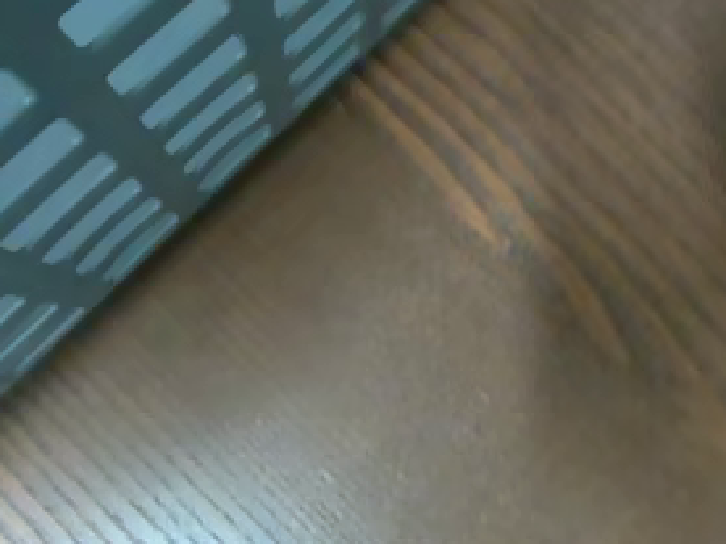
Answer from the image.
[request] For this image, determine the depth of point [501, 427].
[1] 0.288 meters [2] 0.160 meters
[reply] [1] 0.288 meters
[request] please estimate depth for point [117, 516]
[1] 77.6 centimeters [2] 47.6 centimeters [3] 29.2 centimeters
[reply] [3] 29.2 centimeters
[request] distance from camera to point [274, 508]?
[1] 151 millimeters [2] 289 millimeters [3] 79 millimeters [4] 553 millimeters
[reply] [2] 289 millimeters
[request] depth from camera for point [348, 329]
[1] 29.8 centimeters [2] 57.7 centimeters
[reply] [1] 29.8 centimeters
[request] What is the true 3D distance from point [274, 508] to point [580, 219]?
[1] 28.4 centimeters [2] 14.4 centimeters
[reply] [2] 14.4 centimeters
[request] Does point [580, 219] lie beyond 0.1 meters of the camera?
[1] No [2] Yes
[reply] [2] Yes
